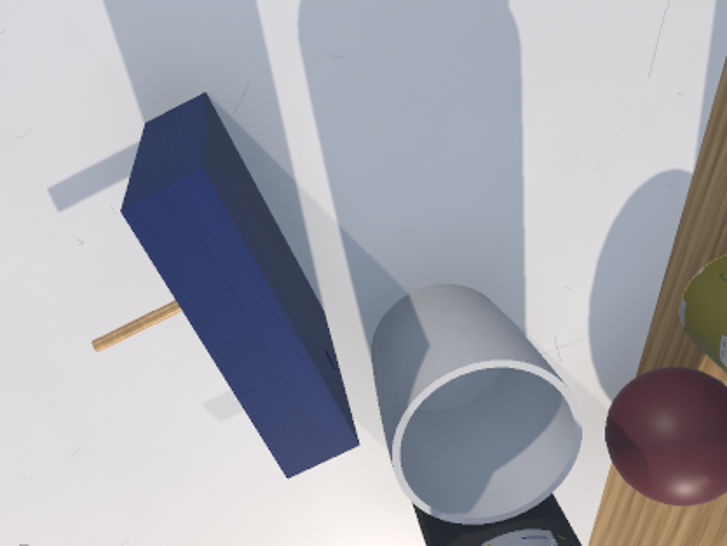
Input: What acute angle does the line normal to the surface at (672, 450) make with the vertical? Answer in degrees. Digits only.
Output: 37
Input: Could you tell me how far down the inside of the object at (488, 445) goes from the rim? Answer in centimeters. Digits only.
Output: 7.7
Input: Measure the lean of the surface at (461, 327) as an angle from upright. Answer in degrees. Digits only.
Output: 3
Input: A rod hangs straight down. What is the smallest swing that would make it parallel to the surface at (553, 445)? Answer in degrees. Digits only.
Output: 2
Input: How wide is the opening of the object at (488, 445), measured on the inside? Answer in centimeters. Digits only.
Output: 7.2
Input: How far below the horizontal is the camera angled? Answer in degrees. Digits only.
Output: 65
